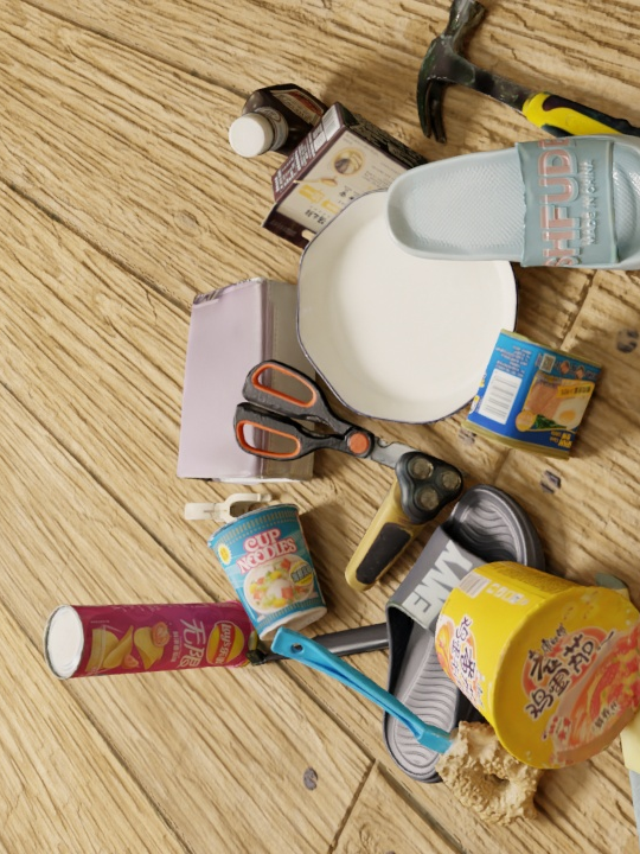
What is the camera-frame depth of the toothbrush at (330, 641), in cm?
104.6
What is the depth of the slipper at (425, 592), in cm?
91.1
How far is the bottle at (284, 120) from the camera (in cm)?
104.1
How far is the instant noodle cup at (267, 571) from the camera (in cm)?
106.2
